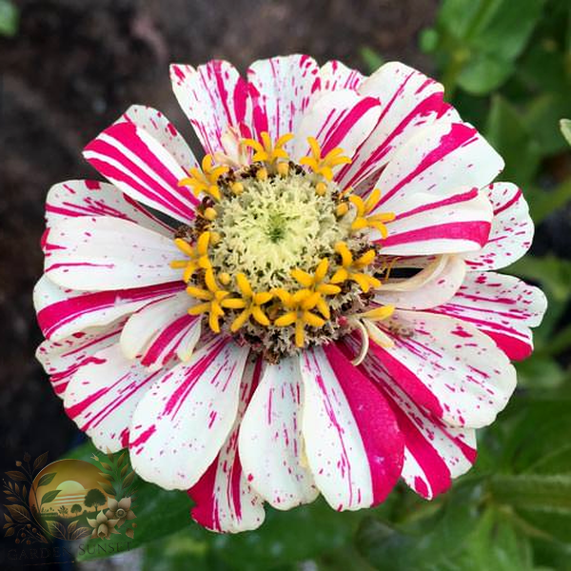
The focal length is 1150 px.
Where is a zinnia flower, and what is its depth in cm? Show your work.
Location: (289, 287)
Endpoints: (42, 329), (525, 249)
Apparent size = √((525 - 42)² + (329 - 249)²) = 490 px
Actual size ≈ 6.8 cm
Depth = focal length × actual size / apparent size = 1150 × 6.8 / 490 = 16.0 cm
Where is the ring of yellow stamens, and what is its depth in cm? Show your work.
Location: (285, 237)
Endpoints: (207, 155), (358, 361)
Apparent size = √((358 - 207)² + (361 - 155)²) = 255 px
Actual size ≈ 3.6 cm
Depth = focal length × actual size / apparent size = 1150 × 3.6 / 255 = 16.2 cm
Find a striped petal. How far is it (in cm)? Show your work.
Location: (228, 477)
Endpoints: (221, 530), (251, 359)
Apparent size = √((251 - 221)² + (530 - 359)²) = 174 px
Actual size ≈ 2.3 cm
Depth = focal length × actual size / apparent size = 1150 × 2.3 / 174 = 15.2 cm
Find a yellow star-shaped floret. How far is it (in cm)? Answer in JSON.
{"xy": [318, 285], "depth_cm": 15.7}
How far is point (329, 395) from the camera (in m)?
0.156
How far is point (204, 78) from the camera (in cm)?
16.8
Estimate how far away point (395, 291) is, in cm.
16.0
